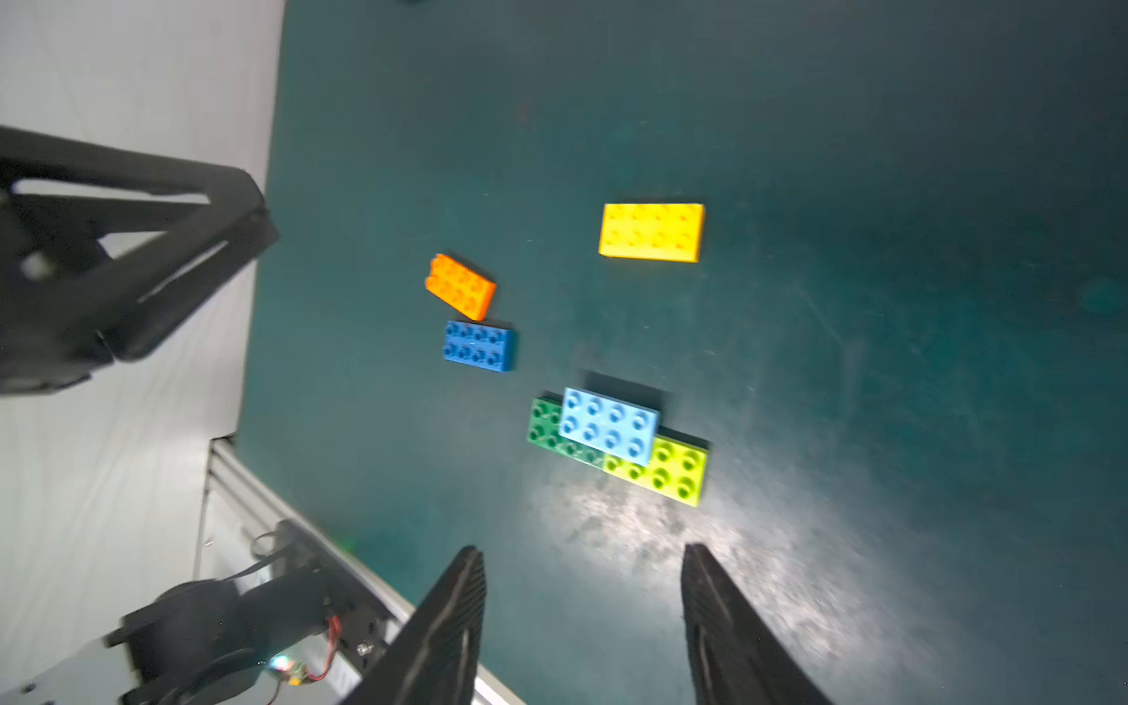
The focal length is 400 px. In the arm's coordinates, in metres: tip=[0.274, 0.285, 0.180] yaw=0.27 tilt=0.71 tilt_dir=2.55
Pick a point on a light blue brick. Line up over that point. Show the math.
Light blue brick: at (608, 424)
Where the gripper would land: (704, 454)
Gap right in the picture ≈ -0.057 m
Gap up in the picture ≈ 0.014 m
Picture right, in the arm's axes = (cos(yaw), sin(yaw)) = (cos(0.27), sin(0.27)) = (0.964, 0.267)
Picture up, in the arm's axes = (-sin(yaw), cos(yaw)) = (-0.267, 0.964)
Move = gap right × picture right + gap up × picture up = -0.057 × (0.964, 0.267) + 0.014 × (-0.267, 0.964) = (-0.059, -0.002) m
New position = tip + move = (0.274, 0.285) + (-0.059, -0.002) = (0.215, 0.283) m
Length of the move = √((-0.059)² + (-0.002)²) = 0.059 m
Lined up before moving (within 0.02 m)? 0.059 ≥ 0.02, so no
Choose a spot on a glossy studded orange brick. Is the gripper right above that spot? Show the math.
Glossy studded orange brick: at (452, 282)
Where the gripper would land: (704, 454)
Gap right in the picture ≈ -0.204 m
Gap up in the picture ≈ 0.117 m
Picture right, in the arm's axes = (cos(yaw), sin(yaw)) = (cos(0.27), sin(0.27)) = (0.964, 0.267)
Picture up, in the arm's axes = (-sin(yaw), cos(yaw)) = (-0.267, 0.964)
Move = gap right × picture right + gap up × picture up = -0.204 × (0.964, 0.267) + 0.117 × (-0.267, 0.964) = (-0.228, 0.058) m
New position = tip + move = (0.274, 0.285) + (-0.228, 0.058) = (0.046, 0.343) m
Length of the move = √((-0.228)² + 0.058²) = 0.235 m
Lined up (within 0.02 m)? 0.235 ≥ 0.02, so no
